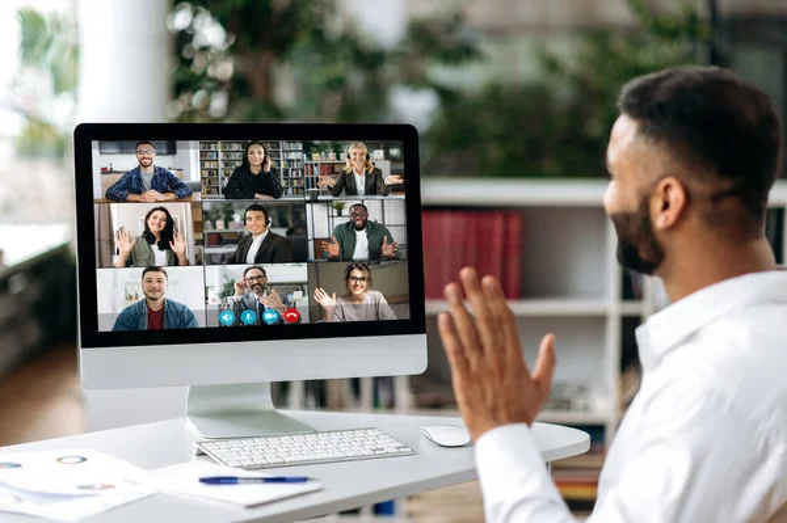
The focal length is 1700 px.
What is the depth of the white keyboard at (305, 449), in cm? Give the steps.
Edges: (208, 456), (400, 441)
True size parallel to the image plane ≈ 25.0 cm
Apparent size = √((400 - 208)² + (456 - 441)²) = 193 px
Depth = focal length · true size / apparent size = 1700 · 25.0 / 193 = 220.2 cm
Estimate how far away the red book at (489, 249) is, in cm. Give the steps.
Edges: (490, 211), (488, 275)
True size parallel to the image plane ≈ 13.7 cm
Apparent size = √((490 - 488)² + (275 - 211)²) = 64 px
Depth = focal length · true size / apparent size = 1700 · 13.7 / 64 = 363.9 cm
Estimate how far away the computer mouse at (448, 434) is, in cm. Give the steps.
Edges: (424, 435), (469, 435)
True size parallel to the image plane ≈ 6.0 cm
Apparent size = 469 - 424 = 45 px
Depth = focal length · true size / apparent size = 1700 · 6.0 / 45 = 226.7 cm
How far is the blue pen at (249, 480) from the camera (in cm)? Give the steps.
Edges: (198, 480), (312, 480)
True size parallel to the image plane ≈ 13.9 cm
Apparent size = 312 - 198 = 114 px
Depth = focal length · true size / apparent size = 1700 · 13.9 / 114 = 207.3 cm
